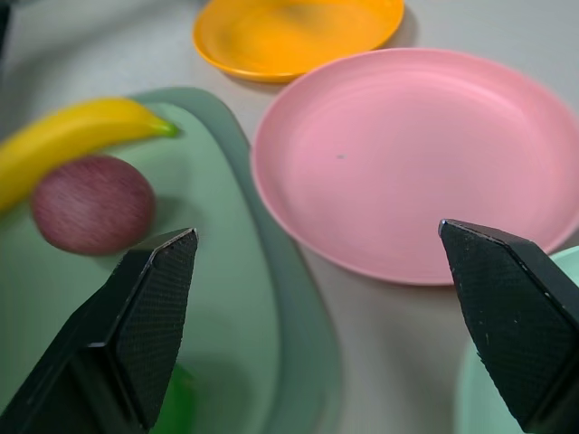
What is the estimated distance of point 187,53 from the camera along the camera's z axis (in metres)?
0.35

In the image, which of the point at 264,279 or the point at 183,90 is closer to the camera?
the point at 264,279

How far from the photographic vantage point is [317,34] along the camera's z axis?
34.0 cm

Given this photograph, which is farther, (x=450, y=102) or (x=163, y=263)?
(x=450, y=102)

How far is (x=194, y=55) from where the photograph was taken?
34.7cm

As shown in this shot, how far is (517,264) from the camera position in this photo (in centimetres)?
7.0

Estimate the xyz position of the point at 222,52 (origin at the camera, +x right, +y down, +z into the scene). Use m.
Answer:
(-0.060, -0.157, 0.337)

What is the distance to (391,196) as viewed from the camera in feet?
0.70

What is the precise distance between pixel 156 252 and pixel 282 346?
11.1 cm

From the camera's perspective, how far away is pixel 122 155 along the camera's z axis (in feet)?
0.86

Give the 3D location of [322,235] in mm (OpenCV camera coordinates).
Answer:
(21, 10, 198)

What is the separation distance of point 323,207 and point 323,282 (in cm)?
4.8

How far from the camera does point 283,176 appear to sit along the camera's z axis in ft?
0.76

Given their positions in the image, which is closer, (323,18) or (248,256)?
(248,256)

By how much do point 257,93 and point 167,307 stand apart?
0.821 ft

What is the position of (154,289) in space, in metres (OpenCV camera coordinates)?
(-0.026, 0.015, 0.072)

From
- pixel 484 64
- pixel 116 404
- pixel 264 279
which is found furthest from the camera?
pixel 484 64

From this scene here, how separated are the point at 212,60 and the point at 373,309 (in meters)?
0.25

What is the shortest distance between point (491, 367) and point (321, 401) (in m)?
0.09

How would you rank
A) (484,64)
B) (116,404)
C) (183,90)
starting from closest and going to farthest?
(116,404)
(484,64)
(183,90)

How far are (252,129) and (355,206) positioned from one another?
0.350 ft

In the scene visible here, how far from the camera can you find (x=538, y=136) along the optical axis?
217mm

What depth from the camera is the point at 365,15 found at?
342 mm
